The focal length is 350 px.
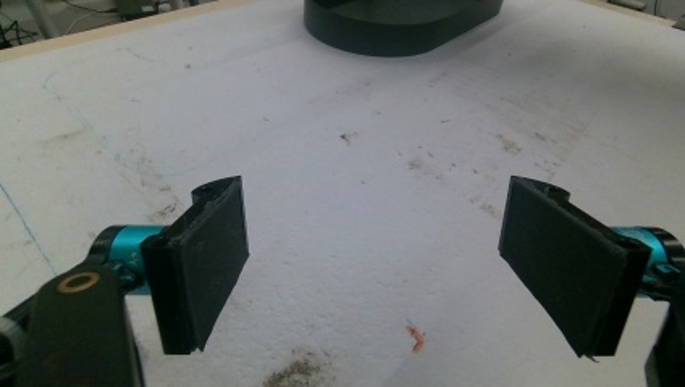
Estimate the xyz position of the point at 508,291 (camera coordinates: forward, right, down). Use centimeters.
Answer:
(16.8, 8.0, 4.7)

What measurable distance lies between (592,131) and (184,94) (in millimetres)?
313

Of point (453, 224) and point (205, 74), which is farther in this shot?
point (205, 74)

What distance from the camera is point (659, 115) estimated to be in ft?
0.965

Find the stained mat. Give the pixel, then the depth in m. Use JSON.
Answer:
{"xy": [340, 186], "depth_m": 0.208}

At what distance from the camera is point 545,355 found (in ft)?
0.485

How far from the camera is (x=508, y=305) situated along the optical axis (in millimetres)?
163

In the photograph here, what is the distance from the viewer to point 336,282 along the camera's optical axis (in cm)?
16.4

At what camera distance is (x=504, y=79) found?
0.317 metres

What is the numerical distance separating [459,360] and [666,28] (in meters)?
0.550

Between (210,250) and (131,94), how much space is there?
9.16 inches

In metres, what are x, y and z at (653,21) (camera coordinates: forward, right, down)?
(0.458, 0.408, -0.226)

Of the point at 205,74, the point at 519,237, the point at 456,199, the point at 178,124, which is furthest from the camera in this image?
the point at 205,74

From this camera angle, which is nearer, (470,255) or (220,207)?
(220,207)

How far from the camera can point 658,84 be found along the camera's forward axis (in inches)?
13.13

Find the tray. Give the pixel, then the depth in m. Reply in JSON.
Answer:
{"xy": [404, 31], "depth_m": 0.313}

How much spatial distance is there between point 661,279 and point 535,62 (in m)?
0.341

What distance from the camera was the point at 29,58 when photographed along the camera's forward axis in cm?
28.2

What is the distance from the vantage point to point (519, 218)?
97 millimetres
